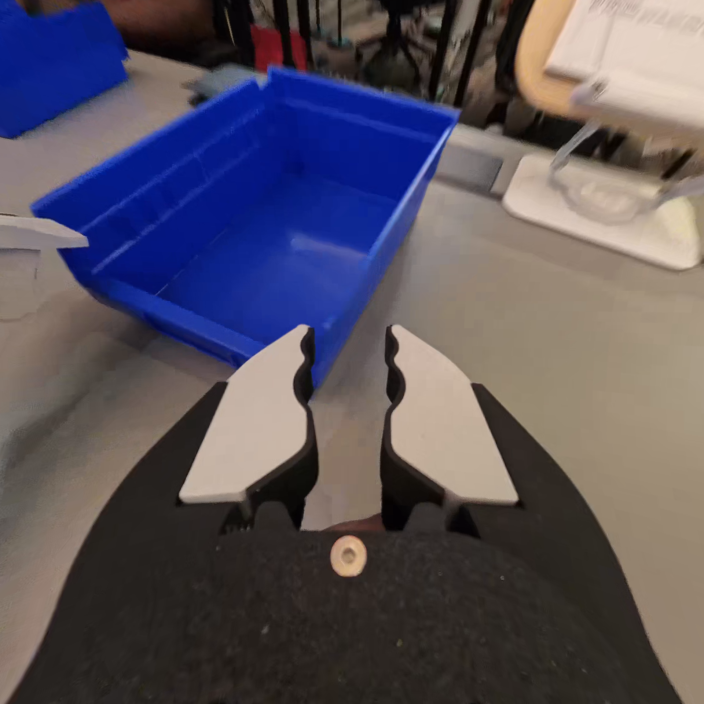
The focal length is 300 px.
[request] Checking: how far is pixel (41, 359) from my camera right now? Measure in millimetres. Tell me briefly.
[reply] Somewhere near 245 mm.
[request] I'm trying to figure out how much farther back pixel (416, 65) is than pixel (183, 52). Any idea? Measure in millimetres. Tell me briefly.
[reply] Pixel (416, 65) is 1382 mm farther back.
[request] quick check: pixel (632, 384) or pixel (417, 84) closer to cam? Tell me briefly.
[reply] Looks like pixel (632, 384).
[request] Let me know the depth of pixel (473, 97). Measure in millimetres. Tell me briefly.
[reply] 2199 mm, roughly.
